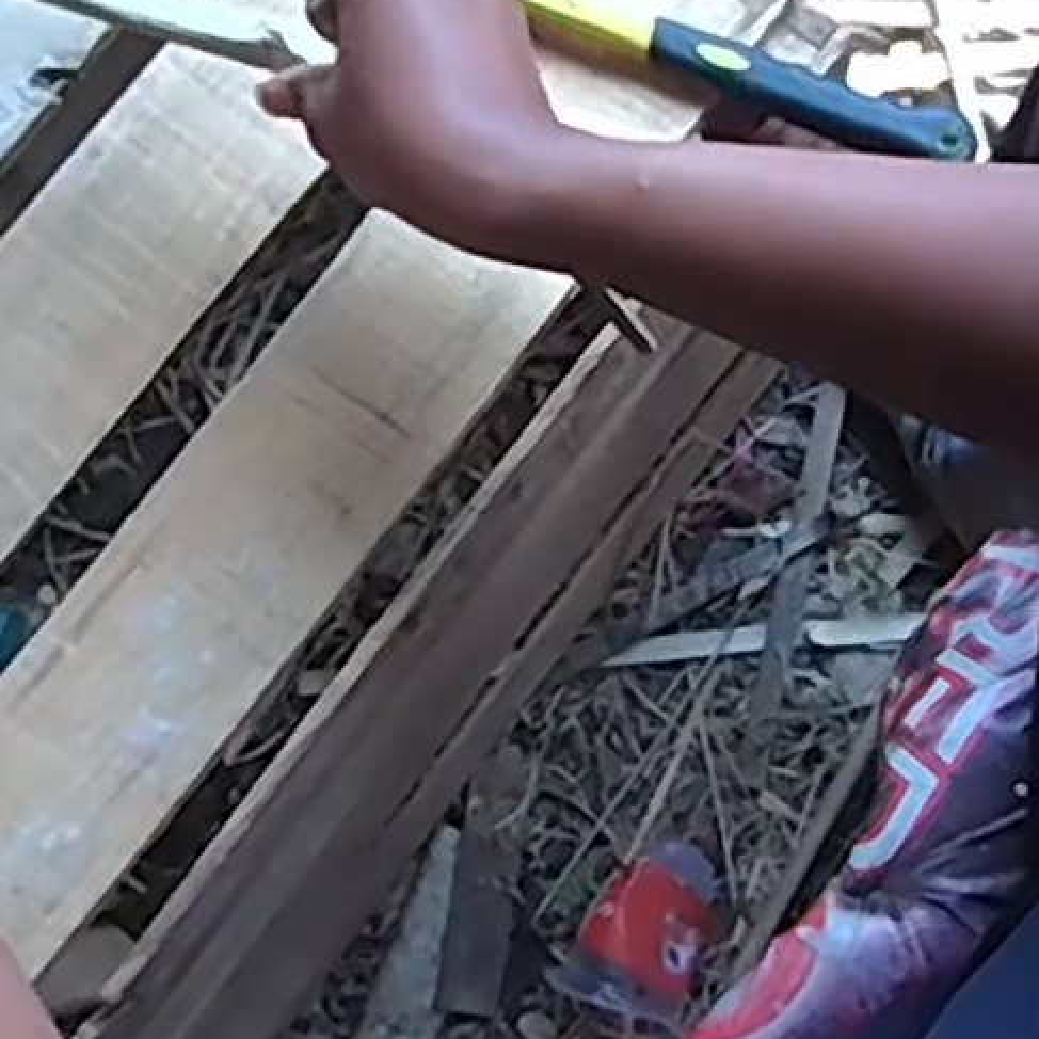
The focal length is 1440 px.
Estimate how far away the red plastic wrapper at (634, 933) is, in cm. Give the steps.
Edges: (689, 844), (604, 1012)
True size ≈ 11.2 cm
Size in pixels = √((689 − 604)² + (1012 − 844)²) = 188 px
Distance = focal length × true size / size in pixels = 1440 × 11.2 / 188 = 85.8 cm
